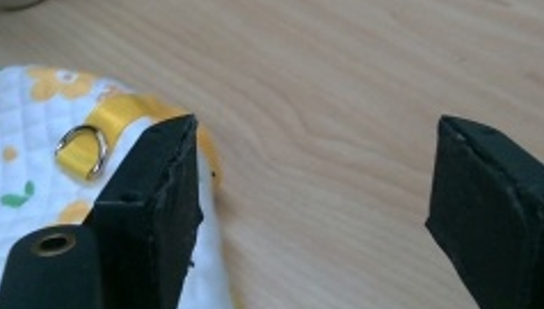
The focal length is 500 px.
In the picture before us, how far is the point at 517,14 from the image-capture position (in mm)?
301

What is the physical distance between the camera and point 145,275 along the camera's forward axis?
0.244 ft

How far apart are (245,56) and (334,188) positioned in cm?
10.9

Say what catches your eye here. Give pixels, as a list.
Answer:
- D-ring [85,149]

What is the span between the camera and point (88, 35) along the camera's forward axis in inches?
12.88

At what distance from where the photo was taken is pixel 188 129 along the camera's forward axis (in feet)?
0.325

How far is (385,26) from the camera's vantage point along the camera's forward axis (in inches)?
12.03

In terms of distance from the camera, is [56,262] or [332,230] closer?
[56,262]

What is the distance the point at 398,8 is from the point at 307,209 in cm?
15.9

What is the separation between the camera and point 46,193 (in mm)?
187

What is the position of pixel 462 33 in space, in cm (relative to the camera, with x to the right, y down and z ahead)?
(11.6, -7.3, 29.5)

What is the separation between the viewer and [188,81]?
291 mm

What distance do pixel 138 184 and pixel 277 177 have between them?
0.555 ft

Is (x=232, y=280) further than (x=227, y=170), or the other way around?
(x=227, y=170)

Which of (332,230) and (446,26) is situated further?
(446,26)

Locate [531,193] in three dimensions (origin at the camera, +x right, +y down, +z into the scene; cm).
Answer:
(3.7, 0.6, 7.2)

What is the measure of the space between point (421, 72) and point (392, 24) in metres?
0.046

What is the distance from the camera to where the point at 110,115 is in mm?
190
